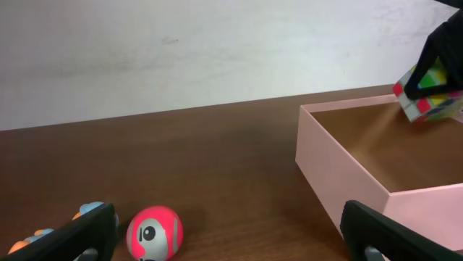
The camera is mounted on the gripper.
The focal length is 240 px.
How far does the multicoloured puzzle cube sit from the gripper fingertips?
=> 0.300 metres
